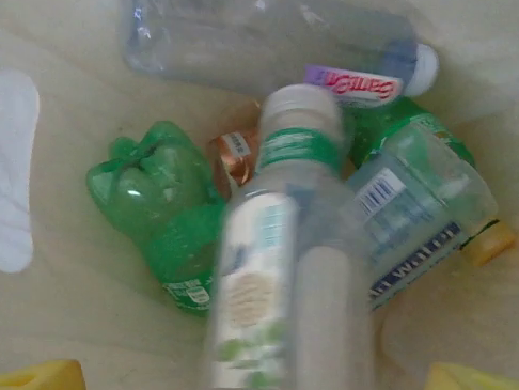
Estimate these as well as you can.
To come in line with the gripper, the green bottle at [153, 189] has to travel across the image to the right.
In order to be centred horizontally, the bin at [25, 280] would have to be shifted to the right.
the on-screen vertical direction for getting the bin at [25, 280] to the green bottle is up
